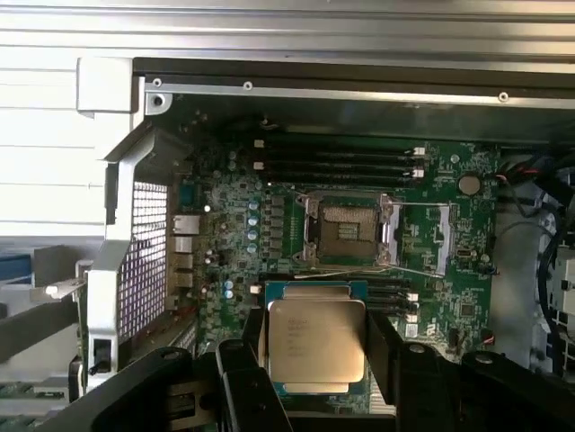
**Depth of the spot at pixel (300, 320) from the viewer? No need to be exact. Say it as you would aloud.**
One hundred thirty-seven millimetres

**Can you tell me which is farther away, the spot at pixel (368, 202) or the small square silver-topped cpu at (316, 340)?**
The spot at pixel (368, 202)

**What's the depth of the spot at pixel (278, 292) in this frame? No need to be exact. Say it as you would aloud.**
One hundred forty-eight millimetres

